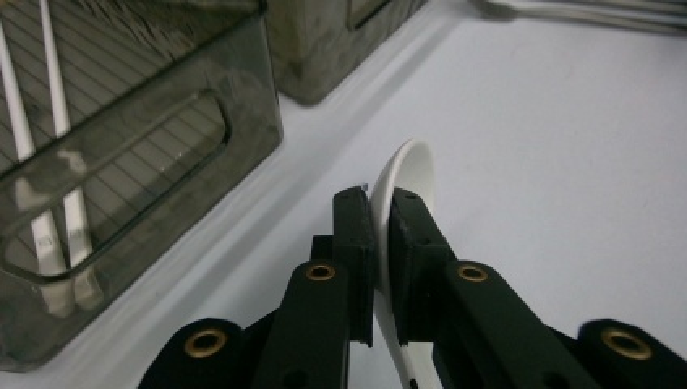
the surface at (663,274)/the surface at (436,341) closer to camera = The surface at (436,341)
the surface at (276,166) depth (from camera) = 19.0 centimeters
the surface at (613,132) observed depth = 20.7 centimeters
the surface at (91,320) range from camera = 14.6 centimeters
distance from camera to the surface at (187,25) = 18.4 centimeters
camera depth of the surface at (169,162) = 18.4 centimeters
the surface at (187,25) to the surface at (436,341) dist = 19.2 centimeters
